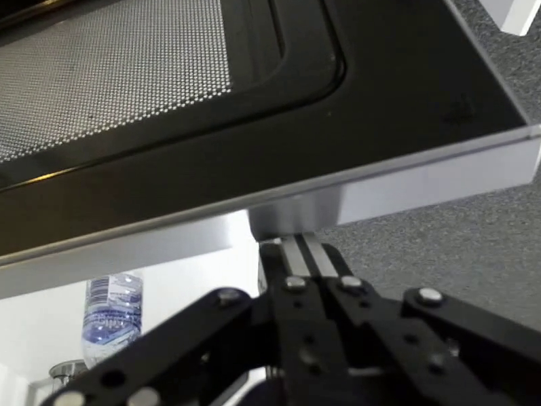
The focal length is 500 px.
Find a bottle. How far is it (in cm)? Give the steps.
Pixel: (113, 297)
Edges: (83, 318), (141, 320)
Size in pixels = sqrt((141 - 83)^2 + (320 - 318)^2) = 58 px
Real size: about 7.4 cm
Depth = focal length * real size / size in pixels = 500 * 7.4 / 58 = 63.8 cm
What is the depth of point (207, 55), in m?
0.237
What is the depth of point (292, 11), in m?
0.192
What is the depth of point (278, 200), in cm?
14.6
